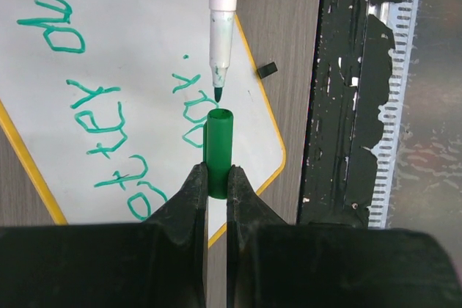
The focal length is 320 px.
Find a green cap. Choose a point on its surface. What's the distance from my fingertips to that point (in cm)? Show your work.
Where the fingertips would meet: pixel (215, 172), depth ≈ 14.9 cm
Green cap: pixel (220, 119), depth ≈ 12.7 cm
Forward = object depth - fingertip depth = 12.7 - 14.9 = -2.2 cm
Right of the fingertips ≈ 0.2 cm
Down from the fingertips ≈ -2.4 cm
Total distance = √(forward² + right² + down²) = √((-2.2)² + 0.2² + (-2.4)²) = 3.3 cm
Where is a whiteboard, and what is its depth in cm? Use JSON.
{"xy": [80, 31], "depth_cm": 23.8}
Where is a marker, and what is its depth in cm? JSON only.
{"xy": [222, 20], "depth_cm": 11.1}
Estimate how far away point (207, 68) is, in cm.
33.6
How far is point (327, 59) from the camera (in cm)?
42.6
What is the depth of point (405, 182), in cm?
45.5
